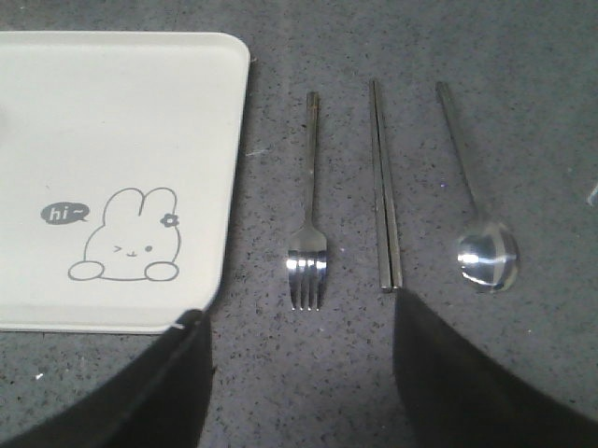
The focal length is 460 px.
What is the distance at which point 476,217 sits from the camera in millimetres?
304

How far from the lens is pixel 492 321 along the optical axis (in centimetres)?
26.4

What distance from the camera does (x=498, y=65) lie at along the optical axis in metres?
0.388

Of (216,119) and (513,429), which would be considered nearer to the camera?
(513,429)

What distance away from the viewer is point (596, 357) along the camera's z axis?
0.252 metres

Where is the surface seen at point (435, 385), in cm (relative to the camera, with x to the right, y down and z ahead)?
(2.7, 3.3, 8.8)

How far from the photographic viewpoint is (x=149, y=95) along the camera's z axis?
374 millimetres

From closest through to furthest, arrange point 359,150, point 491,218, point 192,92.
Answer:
1. point 491,218
2. point 359,150
3. point 192,92

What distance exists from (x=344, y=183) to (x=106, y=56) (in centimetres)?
24.2

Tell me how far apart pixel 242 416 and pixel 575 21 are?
1.433ft

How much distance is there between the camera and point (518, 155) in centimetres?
33.2

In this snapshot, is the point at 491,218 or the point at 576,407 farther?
the point at 491,218

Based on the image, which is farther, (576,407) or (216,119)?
(216,119)

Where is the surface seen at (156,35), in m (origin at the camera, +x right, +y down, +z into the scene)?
(-0.121, -0.154, 0.402)

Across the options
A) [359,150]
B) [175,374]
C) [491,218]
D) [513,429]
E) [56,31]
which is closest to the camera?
[513,429]

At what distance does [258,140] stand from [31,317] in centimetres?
18.7

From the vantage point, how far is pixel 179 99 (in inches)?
14.59

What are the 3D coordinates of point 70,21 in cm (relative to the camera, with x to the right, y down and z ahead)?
(-21.2, -18.0, 43.7)

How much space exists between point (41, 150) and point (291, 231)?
0.653 feet

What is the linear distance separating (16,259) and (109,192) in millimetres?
70

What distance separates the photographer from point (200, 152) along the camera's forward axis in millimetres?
338

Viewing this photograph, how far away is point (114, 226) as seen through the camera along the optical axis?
0.304m

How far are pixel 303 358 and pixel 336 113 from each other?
19.3 centimetres
